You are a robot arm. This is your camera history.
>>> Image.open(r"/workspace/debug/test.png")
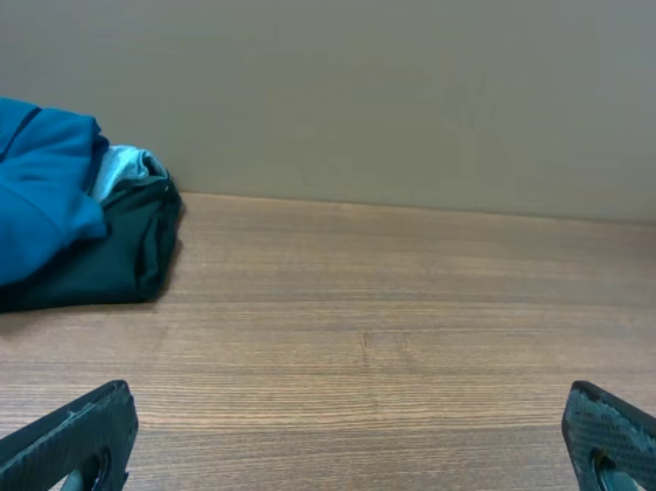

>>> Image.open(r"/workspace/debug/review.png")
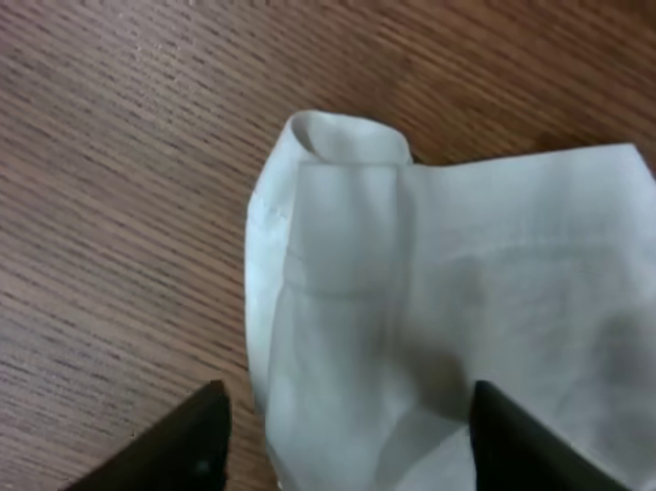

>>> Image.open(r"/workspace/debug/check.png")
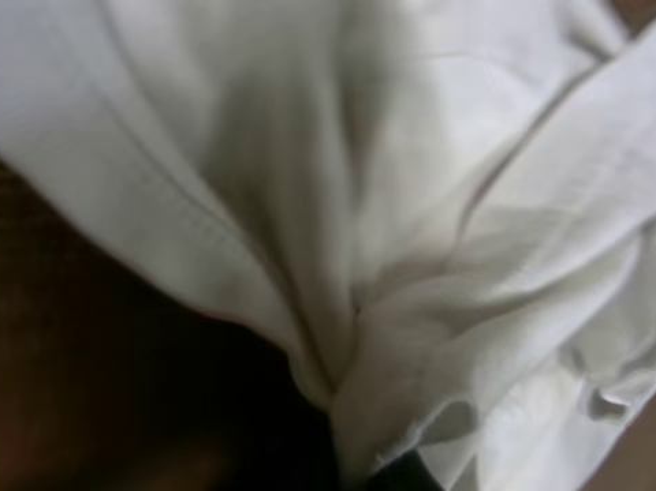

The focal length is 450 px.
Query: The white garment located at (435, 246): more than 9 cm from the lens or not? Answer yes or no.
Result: yes
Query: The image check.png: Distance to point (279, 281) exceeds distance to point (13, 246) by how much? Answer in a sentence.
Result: Measured from the camera, point (279, 281) sits behind point (13, 246) by 2.6 cm.
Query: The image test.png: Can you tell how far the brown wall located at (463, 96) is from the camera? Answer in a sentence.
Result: From where the picture was taken, the brown wall located at (463, 96) is about 55.5 cm away.
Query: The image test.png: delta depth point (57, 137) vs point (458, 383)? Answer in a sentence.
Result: The distance from the camera to point (57, 137) minus the distance to point (458, 383) comes out to 9.7 cm.
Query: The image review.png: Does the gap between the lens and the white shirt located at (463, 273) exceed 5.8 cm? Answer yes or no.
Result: yes
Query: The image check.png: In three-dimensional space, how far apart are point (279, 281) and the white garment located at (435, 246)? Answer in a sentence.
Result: The direct distance between point (279, 281) and the white garment located at (435, 246) works out to 4.8 cm.
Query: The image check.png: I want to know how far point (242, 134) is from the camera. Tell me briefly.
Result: Point (242, 134) has a depth from the camera of 8.8 cm.
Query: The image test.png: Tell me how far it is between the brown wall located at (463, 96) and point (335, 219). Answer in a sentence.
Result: The Euclidean distance from the brown wall located at (463, 96) to point (335, 219) measures 22.6 cm.
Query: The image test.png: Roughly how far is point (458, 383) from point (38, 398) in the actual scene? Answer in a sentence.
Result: Measured in 3D, the distance from point (458, 383) to point (38, 398) is 29.6 cm.
